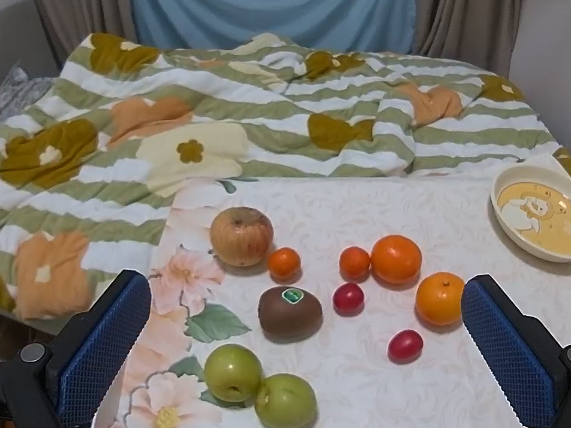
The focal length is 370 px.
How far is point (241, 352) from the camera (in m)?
0.29
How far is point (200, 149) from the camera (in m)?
0.87
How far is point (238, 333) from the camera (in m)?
0.35
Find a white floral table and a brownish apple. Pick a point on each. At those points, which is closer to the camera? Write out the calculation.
White floral table: pixel (388, 420), depth ≈ 27.5 cm
Brownish apple: pixel (242, 235), depth ≈ 38.5 cm
Comparison: 27.5 < 38.5
Answer: white floral table
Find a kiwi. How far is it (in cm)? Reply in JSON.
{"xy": [289, 313], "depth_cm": 33.4}
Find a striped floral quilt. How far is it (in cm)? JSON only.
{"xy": [221, 126], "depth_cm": 91.4}
